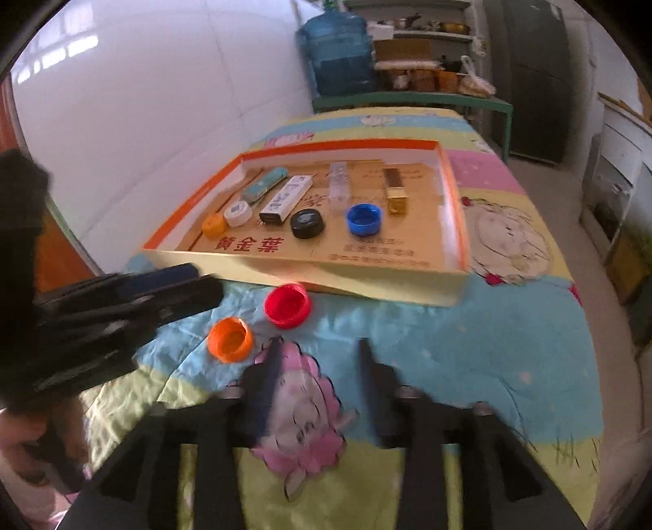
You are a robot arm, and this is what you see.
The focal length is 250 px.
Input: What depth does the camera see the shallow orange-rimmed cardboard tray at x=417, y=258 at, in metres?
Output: About 0.179 metres.
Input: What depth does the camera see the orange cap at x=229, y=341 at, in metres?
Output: About 0.159 metres.
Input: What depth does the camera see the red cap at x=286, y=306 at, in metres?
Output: About 0.169 metres.
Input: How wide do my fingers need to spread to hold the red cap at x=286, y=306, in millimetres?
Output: About 30 millimetres.
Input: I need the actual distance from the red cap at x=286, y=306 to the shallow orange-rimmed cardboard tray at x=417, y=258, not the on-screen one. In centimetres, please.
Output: About 10.2 centimetres.
